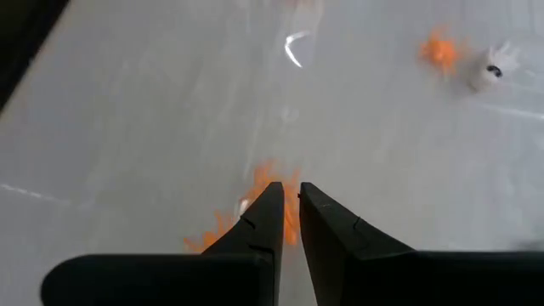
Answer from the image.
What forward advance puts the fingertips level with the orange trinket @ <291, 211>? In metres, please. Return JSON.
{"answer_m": 0.021}
